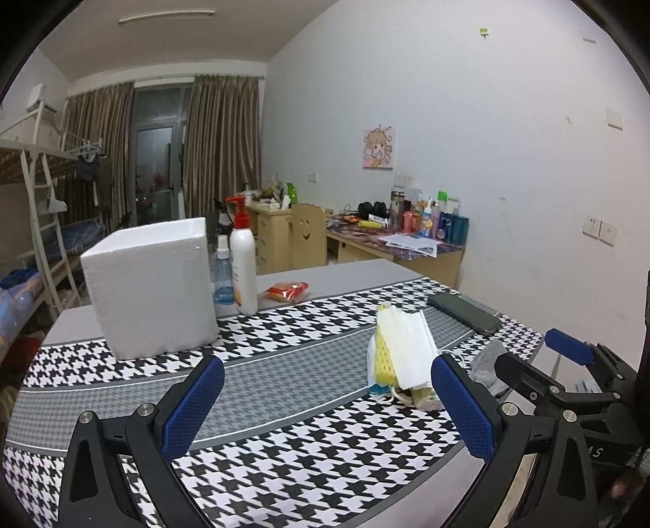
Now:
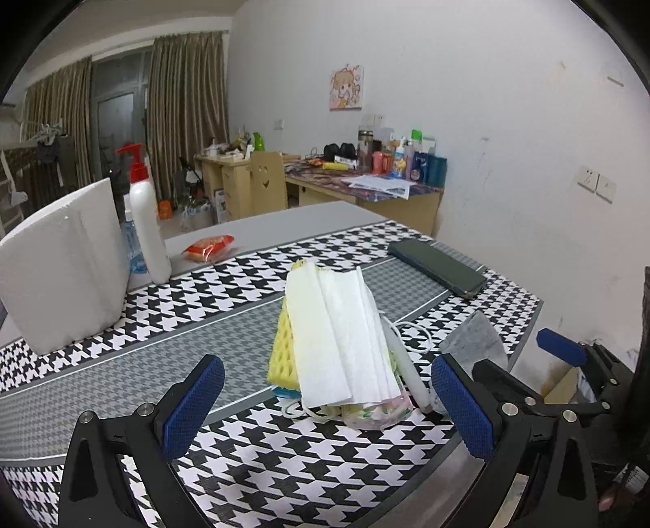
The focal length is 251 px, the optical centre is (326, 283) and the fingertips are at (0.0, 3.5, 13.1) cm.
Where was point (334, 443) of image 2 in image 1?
[411, 419]
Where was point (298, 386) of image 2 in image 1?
[395, 378]
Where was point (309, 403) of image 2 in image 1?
[404, 385]
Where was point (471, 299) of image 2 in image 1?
[490, 336]
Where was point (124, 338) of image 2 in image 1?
[226, 354]
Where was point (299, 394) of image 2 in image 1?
[387, 389]
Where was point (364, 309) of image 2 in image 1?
[426, 335]
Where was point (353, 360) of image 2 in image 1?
[424, 363]
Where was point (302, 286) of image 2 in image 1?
[389, 319]
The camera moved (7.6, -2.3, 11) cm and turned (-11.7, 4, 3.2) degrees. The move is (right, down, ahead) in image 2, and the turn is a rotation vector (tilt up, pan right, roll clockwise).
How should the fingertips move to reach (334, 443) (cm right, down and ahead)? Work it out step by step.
In image 1: (411, 419)
Lens distortion: noticeable, but triangulation still works here
Corrected for the turn = (411, 419) rotated by (11.7, -4, -3.2) degrees = (391, 353)
Disparity in y = 353 - 443 = -90 px
Pixels from centre = 353 - 283 = 70 px
Depth = (focal length · move down - pixels from centre · move ahead) / disparity = (251 · (-2.3) - 70 · 11) / (-90) = (-577.3 - 770) / (-90) = -1347.3 / (-90) = 15.0 cm
Right of the camera ≈ 0.6 cm
Down from the camera ≈ 11.2 cm
Offset = (right, down, depth) - fingertips = (0.6, 11.2, 15.0) - (0.0, 3.5, 13.1) = (0.6, 7.7, 1.9) cm
If I closed now, would that point be between the fingertips? no
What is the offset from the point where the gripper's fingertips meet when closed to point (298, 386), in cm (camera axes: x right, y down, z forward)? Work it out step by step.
In image 1: (395, 378)
Lens distortion: too large to triangulate
Depth by eye ≈ 15.5 cm
Right of the camera ≈ -1.9 cm
Down from the camera ≈ 6.9 cm
Offset = (right, down, depth) - fingertips = (-1.9, 6.9, 15.5) - (0.0, 3.5, 13.1) = (-1.9, 3.4, 2.4) cm
If I closed now, would that point be between the fingertips? no
